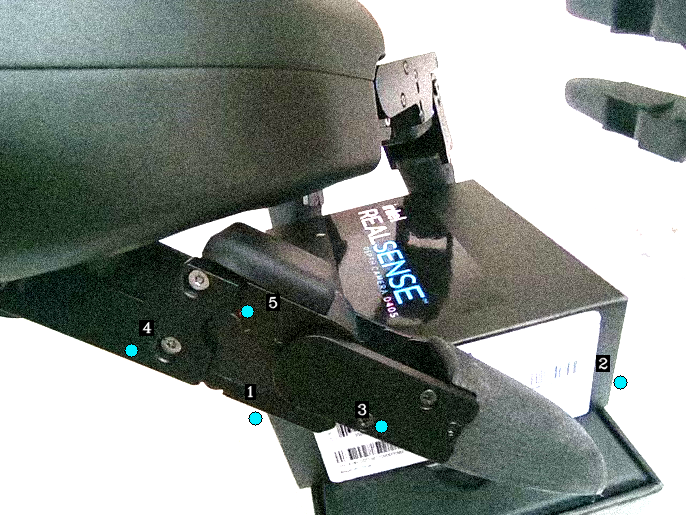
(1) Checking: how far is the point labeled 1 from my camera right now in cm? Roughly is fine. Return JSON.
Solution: {"estimate_cm": 19}
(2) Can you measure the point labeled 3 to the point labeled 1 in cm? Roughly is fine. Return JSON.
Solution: {"estimate_cm": 12}
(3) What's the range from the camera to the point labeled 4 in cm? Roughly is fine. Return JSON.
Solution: {"estimate_cm": 7}
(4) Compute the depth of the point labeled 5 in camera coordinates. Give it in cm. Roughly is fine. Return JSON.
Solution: {"estimate_cm": 8}
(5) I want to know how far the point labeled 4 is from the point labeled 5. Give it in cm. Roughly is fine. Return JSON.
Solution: {"estimate_cm": 2}
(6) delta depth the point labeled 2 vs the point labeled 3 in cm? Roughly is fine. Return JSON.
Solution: {"estimate_cm": 10}
